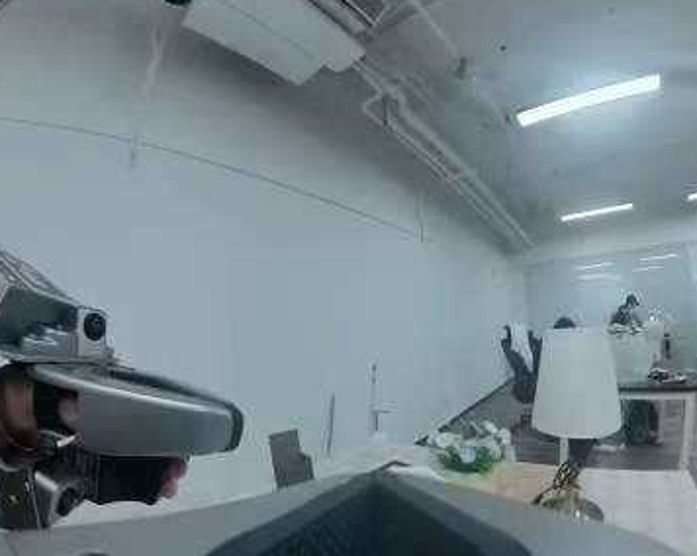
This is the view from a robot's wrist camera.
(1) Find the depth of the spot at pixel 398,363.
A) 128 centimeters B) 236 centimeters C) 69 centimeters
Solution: B
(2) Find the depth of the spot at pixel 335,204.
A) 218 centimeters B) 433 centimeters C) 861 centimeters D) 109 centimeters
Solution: A
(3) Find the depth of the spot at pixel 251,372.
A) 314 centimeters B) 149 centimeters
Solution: B
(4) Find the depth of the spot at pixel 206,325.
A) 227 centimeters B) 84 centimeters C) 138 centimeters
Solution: C
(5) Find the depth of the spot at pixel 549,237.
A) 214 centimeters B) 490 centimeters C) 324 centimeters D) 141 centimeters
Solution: B
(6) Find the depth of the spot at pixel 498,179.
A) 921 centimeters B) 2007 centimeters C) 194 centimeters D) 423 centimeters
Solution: D
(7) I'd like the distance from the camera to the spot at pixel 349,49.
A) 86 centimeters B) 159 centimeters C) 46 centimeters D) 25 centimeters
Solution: B
